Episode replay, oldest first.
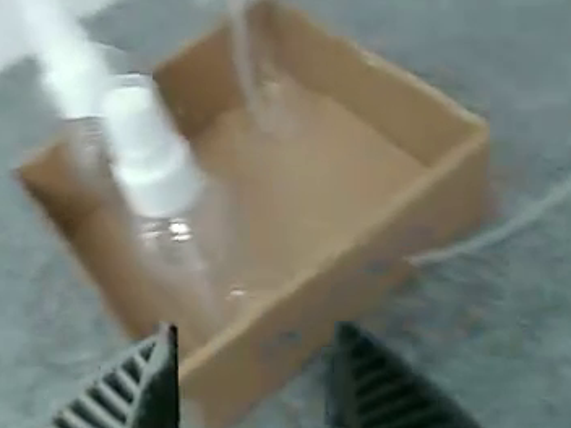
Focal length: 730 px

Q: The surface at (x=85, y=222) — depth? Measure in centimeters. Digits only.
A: 44.5
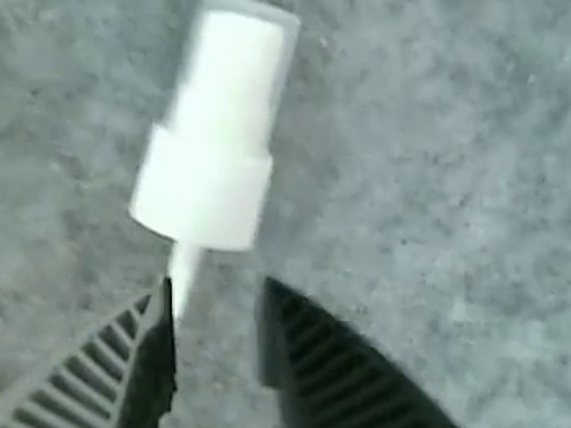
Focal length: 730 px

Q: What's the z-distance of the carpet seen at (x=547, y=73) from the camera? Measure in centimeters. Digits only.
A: 12.7
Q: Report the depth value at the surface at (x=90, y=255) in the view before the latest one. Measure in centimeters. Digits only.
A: 43.0
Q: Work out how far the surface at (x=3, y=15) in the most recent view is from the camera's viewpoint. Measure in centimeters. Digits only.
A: 12.4
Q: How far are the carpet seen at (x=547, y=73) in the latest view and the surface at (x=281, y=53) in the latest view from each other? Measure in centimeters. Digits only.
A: 4.5
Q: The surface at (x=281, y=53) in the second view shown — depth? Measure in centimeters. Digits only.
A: 12.4
